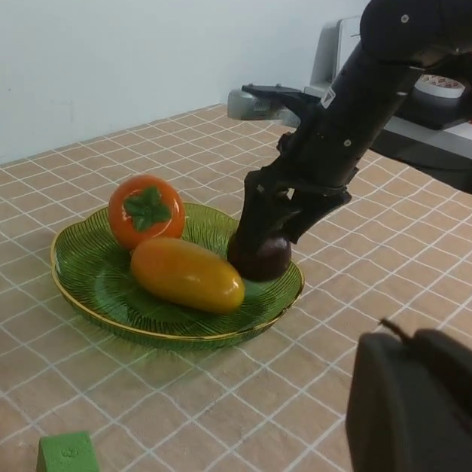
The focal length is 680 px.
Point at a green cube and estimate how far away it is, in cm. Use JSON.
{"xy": [74, 444], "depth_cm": 47.0}
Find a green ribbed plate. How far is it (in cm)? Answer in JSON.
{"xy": [147, 320], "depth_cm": 64.7}
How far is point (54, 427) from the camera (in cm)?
53.0
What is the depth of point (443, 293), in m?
0.75
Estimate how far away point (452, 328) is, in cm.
69.7
